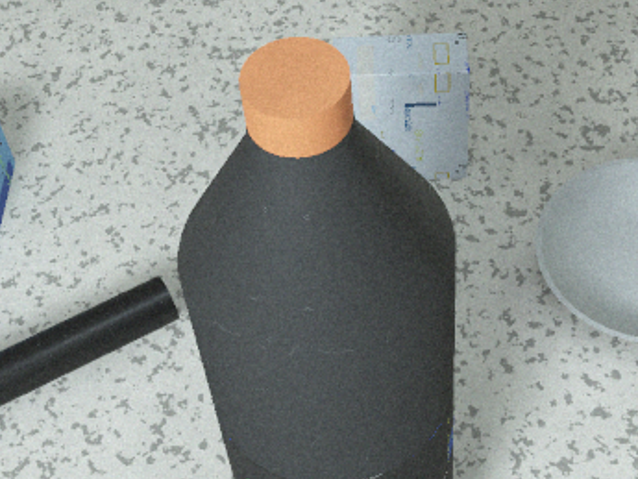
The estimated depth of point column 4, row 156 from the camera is 29.0in.
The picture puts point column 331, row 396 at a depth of 16.0in.
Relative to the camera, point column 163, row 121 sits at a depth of 30.2in.
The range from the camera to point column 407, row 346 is 15.8in.
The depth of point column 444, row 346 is 16.9in.
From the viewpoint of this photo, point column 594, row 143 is 28.9in away.
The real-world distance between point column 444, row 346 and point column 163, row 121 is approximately 14.8in.
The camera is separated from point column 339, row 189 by 14.6in.
